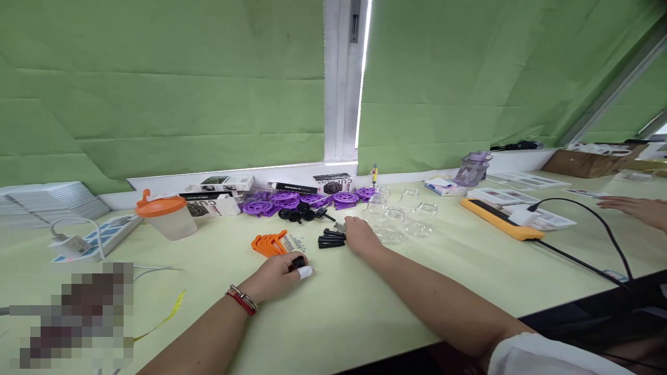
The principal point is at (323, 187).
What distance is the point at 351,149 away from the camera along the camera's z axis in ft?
2.414

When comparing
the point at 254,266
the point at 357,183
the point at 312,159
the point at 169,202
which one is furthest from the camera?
the point at 357,183

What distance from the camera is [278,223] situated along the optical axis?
0.504 metres

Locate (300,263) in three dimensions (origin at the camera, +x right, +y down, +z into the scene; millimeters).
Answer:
(-44, 191, 314)

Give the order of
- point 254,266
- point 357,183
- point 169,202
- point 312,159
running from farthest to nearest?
point 357,183, point 312,159, point 169,202, point 254,266

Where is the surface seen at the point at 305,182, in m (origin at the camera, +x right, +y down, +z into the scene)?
(-0.075, -0.024, 0.675)

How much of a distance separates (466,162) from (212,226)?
1.061 metres

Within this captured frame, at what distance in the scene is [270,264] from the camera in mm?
283

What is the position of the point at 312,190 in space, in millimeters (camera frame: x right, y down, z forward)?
(-44, 18, 626)

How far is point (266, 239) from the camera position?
16.46 inches

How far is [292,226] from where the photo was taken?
0.489m

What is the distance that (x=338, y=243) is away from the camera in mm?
414

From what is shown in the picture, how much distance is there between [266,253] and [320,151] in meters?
0.479

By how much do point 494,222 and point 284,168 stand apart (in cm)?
68.9

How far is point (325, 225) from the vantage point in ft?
1.594

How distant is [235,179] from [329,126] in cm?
44.0

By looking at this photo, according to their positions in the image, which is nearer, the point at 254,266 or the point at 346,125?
the point at 254,266

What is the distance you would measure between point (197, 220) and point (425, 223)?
2.269 ft

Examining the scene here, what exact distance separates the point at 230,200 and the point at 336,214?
1.118 feet

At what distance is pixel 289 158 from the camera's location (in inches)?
25.40

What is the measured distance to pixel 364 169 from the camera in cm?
72.3

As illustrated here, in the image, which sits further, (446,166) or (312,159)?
(446,166)

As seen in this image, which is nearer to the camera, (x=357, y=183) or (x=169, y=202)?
(x=169, y=202)
